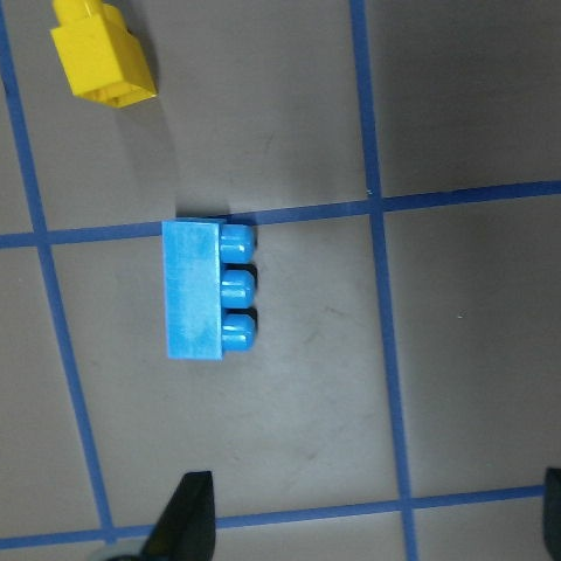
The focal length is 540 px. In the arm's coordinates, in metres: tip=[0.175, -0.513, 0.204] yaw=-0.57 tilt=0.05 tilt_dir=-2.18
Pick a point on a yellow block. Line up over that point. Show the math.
Yellow block: pixel (104, 63)
Where the gripper would land: (360, 316)
Offset right in the image ≈ -0.143 m
Offset up in the image ≈ 0.159 m
Image right, in the arm's axes = (cos(yaw), sin(yaw)) = (cos(-0.57), sin(-0.57)) = (0.842, -0.540)
Image up, in the arm's axes = (-sin(yaw), cos(yaw)) = (0.540, 0.842)
Move = offset right × image right + offset up × image up = -0.143 × (0.842, -0.540) + 0.159 × (0.540, 0.842) = (-0.035, 0.211) m
New position = tip + move = (0.175, -0.513) + (-0.035, 0.211) = (0.140, -0.302) m
Distance to move = √((-0.035)² + 0.211²) = 0.214 m
Lined up before the move (within 0.02 m)? 0.214 ≥ 0.02, so no
